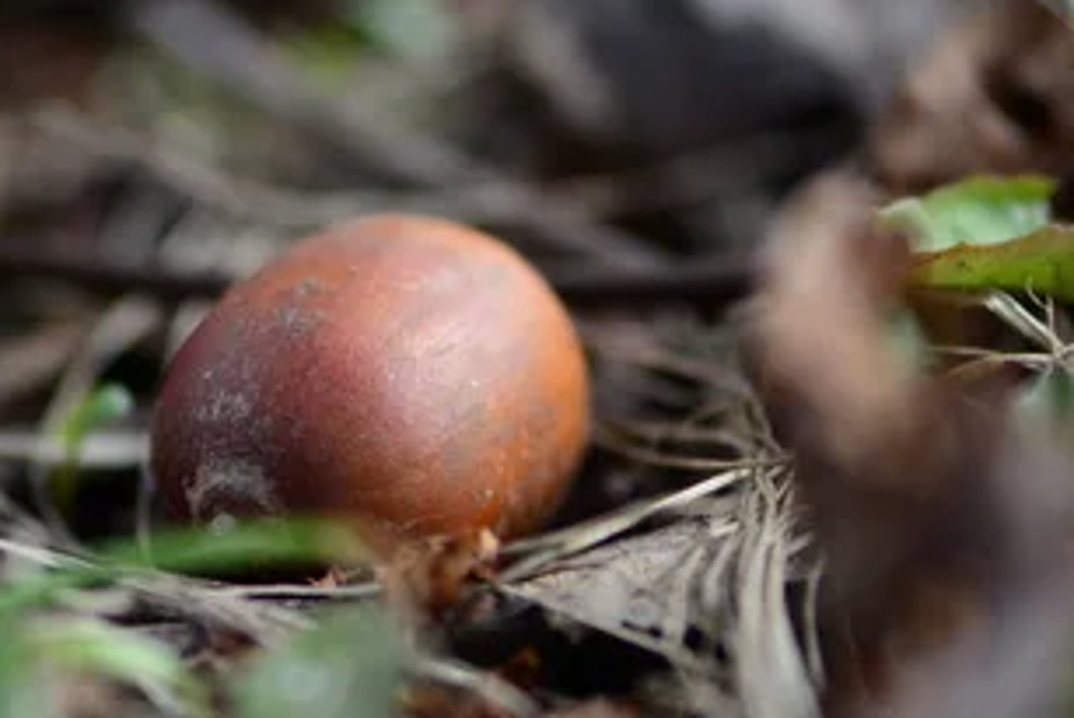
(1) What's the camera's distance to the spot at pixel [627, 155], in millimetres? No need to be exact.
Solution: Estimated at 250mm.
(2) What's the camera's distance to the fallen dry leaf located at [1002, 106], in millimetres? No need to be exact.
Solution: Estimated at 206mm.
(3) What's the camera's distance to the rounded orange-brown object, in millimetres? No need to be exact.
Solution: Estimated at 172mm.
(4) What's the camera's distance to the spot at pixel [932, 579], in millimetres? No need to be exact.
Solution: Estimated at 143mm.
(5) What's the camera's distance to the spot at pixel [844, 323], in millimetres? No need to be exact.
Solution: Estimated at 145mm.
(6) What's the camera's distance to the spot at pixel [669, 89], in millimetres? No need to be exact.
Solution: Estimated at 252mm.
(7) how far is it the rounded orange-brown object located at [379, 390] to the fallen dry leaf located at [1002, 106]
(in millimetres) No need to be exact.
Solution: That's roughly 60mm.
